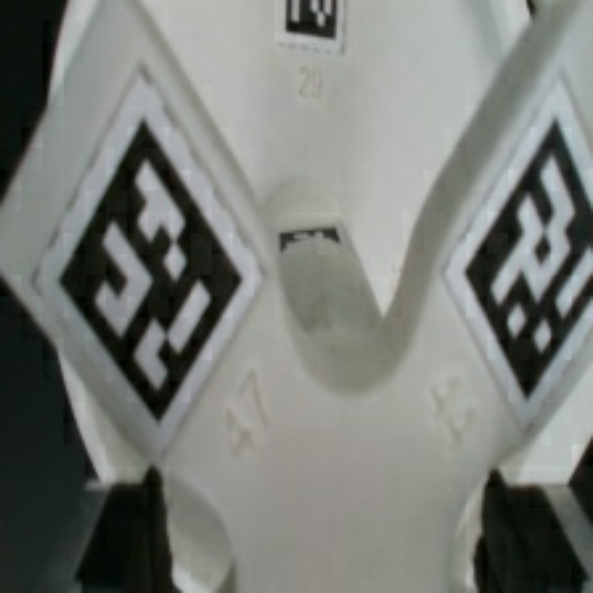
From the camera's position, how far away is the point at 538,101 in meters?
0.067

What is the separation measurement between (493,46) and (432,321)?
0.444ft

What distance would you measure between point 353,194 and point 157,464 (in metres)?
0.132

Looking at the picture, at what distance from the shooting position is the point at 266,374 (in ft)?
0.208

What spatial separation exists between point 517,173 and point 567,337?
0.067ft

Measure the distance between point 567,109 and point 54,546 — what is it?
23.7 cm

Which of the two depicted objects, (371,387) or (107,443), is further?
(107,443)

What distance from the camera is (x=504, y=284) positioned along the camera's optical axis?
0.234ft

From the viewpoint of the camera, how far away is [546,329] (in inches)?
2.90

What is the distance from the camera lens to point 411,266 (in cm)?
7.0

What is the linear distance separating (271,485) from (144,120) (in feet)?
0.123

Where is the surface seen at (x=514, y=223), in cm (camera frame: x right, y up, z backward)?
(3.6, 0.6, -7.0)

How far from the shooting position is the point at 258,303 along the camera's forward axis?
0.204ft

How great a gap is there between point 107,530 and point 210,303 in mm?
28

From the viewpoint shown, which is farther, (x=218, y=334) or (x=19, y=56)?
(x=19, y=56)

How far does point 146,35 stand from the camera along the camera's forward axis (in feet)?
0.206

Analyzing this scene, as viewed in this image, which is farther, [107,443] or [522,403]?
[107,443]

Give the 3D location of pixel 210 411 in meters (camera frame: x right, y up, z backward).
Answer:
(-0.014, -0.011, -0.065)

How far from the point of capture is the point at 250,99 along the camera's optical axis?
173 millimetres

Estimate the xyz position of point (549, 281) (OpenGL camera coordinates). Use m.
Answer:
(0.043, 0.001, -0.072)

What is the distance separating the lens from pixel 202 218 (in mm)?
62
